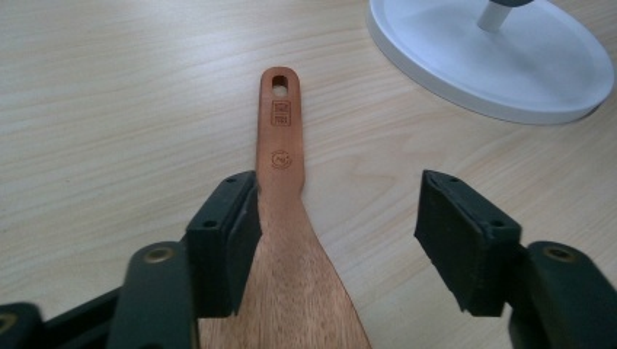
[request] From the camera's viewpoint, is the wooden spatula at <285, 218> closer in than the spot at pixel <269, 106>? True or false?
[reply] true
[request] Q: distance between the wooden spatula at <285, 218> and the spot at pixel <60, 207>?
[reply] Looks like 10.2 cm.
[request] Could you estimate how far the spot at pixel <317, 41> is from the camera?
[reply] The depth is 23.7 cm.
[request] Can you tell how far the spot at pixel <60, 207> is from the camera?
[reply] It's about 14.1 cm away.
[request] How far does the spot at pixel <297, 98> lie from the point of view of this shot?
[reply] 18.8 cm from the camera.
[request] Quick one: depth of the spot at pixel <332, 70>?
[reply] 22.0 cm or so.
